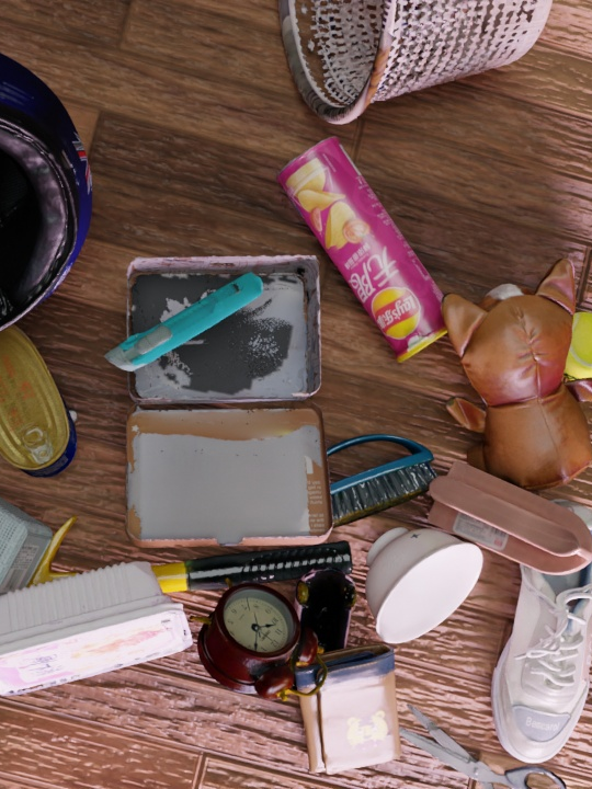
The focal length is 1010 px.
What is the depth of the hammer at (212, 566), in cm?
92.0
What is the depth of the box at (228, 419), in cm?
90.0
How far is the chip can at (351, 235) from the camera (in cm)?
94.1
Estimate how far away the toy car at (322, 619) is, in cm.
91.4
